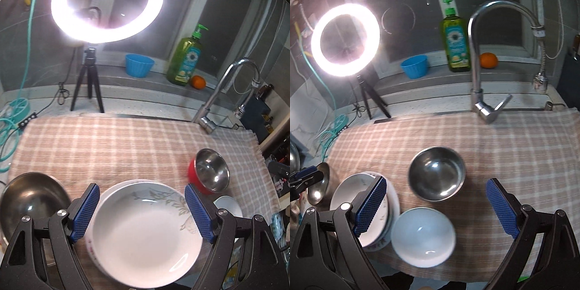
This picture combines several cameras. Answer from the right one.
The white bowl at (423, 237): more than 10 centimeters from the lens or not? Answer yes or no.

Yes

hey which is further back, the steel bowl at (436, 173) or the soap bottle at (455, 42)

The soap bottle

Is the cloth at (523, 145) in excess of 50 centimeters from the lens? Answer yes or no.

No

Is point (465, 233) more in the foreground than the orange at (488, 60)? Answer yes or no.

Yes

